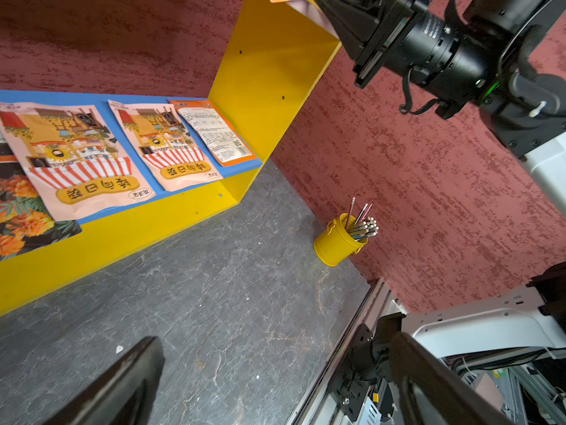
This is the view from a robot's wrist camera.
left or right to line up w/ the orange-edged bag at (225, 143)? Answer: left
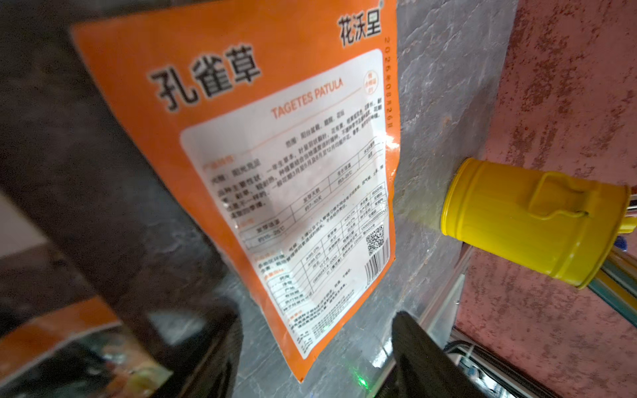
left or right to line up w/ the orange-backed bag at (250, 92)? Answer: left
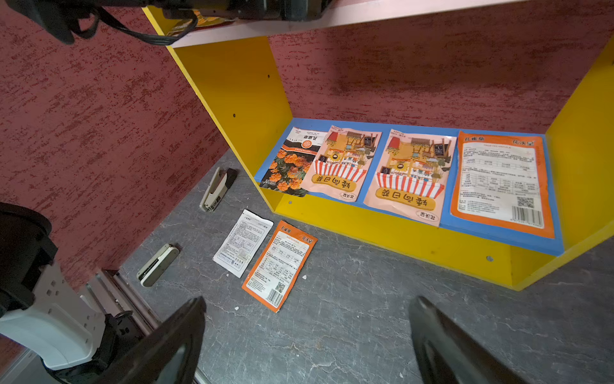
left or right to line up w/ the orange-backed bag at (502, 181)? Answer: right
